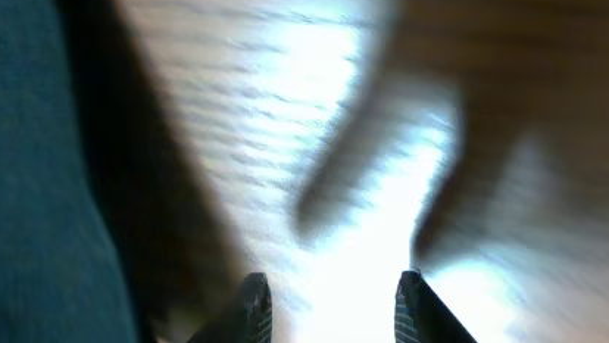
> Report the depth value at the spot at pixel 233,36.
8.5 centimetres.
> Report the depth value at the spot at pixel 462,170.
8.5 centimetres.
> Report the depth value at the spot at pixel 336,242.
10.6 centimetres.
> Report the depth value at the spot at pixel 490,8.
6.8 centimetres.
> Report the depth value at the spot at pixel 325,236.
10.6 centimetres.
